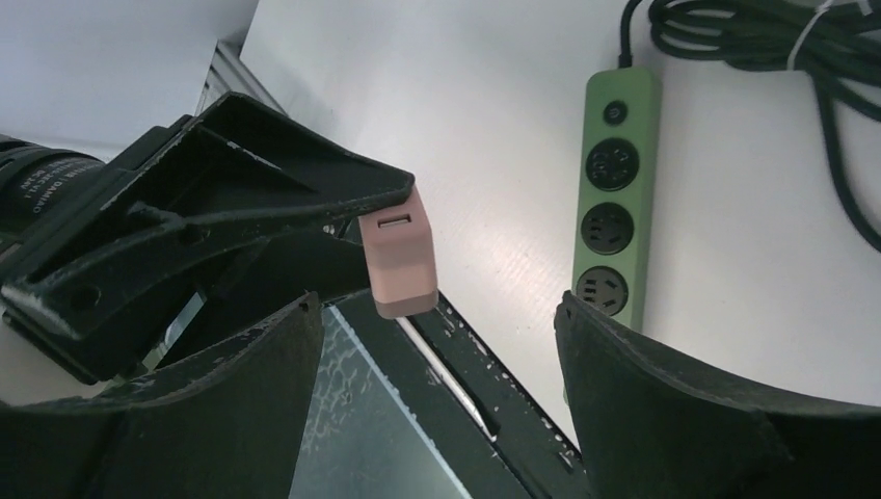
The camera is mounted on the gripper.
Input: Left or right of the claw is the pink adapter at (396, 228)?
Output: left
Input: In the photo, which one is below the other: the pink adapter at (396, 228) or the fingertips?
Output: the fingertips
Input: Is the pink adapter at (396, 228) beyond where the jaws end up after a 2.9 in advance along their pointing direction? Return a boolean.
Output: false
